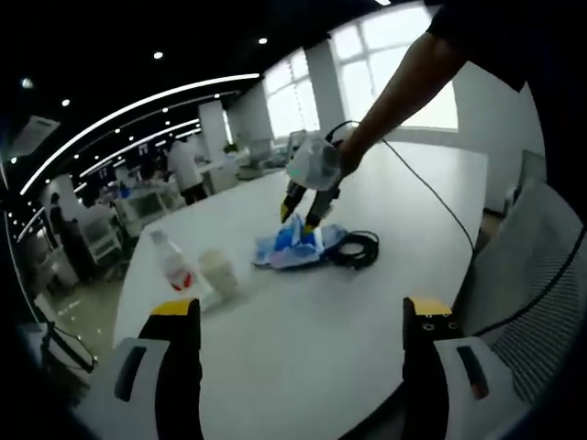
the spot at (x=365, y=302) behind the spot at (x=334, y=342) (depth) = 0.06 meters
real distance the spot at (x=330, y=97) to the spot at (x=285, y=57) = 1.53 meters
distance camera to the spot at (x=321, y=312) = 0.30 meters
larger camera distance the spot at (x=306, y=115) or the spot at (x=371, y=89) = The spot at (x=306, y=115)
